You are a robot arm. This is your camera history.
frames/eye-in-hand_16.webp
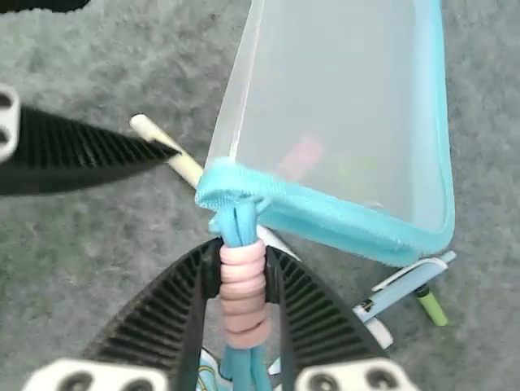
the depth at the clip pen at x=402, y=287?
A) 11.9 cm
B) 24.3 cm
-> B) 24.3 cm
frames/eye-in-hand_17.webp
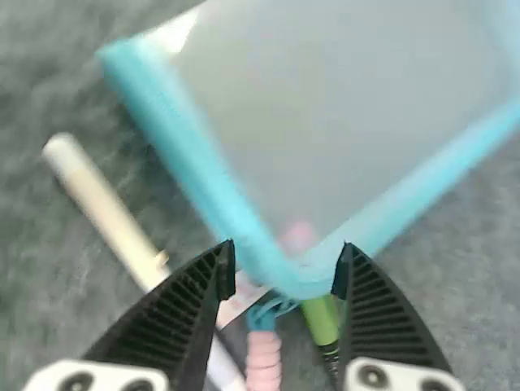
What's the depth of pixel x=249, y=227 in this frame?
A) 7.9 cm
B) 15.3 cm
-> B) 15.3 cm
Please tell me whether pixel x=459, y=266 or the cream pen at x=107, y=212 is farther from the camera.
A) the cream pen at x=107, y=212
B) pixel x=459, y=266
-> B) pixel x=459, y=266
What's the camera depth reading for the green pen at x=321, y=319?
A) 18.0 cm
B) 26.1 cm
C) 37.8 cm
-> A) 18.0 cm
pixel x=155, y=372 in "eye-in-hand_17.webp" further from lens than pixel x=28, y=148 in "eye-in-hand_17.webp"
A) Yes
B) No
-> B) No
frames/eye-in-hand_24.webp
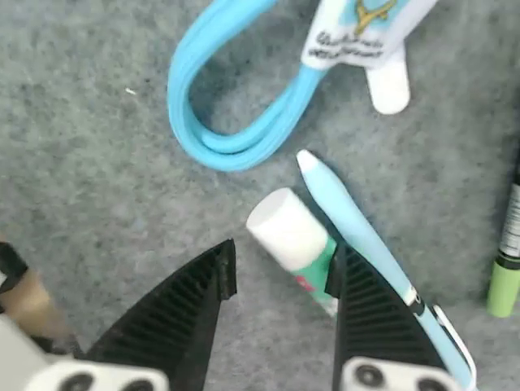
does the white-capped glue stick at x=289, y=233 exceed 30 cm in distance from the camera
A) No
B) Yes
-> A) No
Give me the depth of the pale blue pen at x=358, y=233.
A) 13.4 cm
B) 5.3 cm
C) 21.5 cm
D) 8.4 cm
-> A) 13.4 cm
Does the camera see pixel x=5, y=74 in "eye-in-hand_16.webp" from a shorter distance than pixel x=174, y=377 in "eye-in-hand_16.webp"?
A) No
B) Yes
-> A) No
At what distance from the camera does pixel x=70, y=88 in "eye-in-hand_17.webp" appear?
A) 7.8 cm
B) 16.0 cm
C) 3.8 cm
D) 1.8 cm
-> B) 16.0 cm
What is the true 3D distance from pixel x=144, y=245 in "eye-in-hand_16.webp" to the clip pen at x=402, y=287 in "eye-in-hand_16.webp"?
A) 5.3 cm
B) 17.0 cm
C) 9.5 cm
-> B) 17.0 cm
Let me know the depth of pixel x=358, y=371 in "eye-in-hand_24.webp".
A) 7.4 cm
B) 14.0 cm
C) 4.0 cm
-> A) 7.4 cm
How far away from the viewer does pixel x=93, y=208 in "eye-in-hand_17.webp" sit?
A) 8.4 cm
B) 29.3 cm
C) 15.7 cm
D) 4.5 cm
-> C) 15.7 cm
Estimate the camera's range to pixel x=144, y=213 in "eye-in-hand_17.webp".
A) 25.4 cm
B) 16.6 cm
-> B) 16.6 cm
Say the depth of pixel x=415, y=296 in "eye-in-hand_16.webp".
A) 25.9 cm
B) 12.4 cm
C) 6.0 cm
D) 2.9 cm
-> A) 25.9 cm
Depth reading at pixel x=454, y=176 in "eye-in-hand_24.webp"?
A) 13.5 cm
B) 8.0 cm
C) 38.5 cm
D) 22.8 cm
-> A) 13.5 cm
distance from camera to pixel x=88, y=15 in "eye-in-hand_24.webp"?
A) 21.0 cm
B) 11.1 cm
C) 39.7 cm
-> B) 11.1 cm
